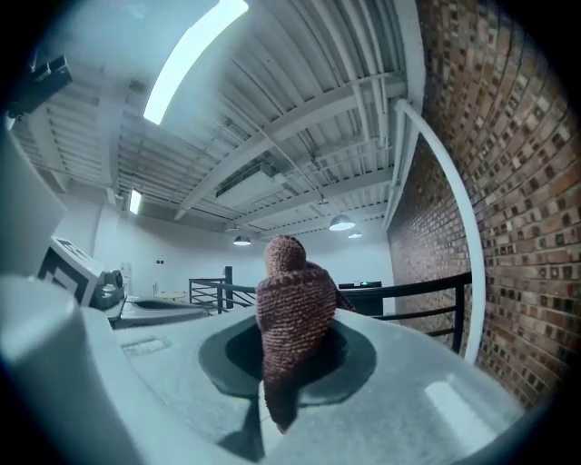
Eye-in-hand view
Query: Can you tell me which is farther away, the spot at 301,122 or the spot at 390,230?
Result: The spot at 390,230.
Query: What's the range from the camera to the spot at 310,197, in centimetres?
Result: Around 324cm.
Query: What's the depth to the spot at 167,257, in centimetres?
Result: Around 325cm.
